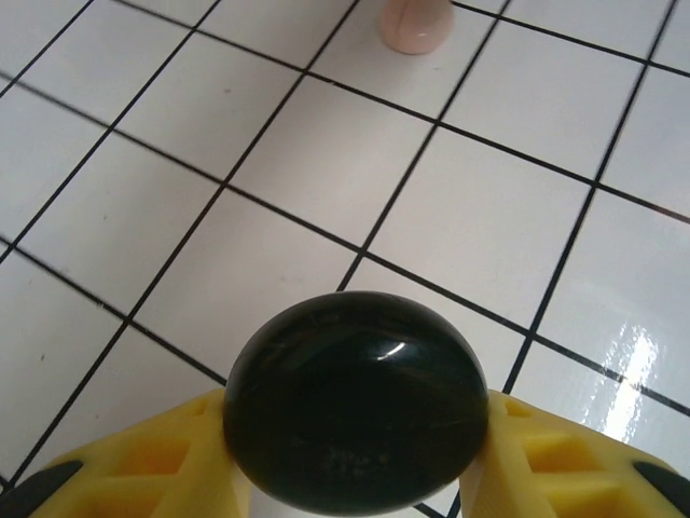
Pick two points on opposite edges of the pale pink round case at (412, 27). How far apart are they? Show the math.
True size ≈ 4.7 cm
Endpoints: (380, 27), (451, 27)
Apparent size = 451 − 380 = 71 px
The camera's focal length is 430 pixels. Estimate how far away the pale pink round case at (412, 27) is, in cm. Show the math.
Depth = focal length × true size / apparent size = 430 × 4.7 / 71 = 28.5 cm
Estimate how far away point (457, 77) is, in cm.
28.2
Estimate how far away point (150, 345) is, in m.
0.239
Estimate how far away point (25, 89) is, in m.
0.316
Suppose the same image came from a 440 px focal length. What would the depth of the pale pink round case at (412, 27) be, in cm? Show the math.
Depth = focal length × true size / apparent size = 440 × 4.7 / 71 = 29.1 cm
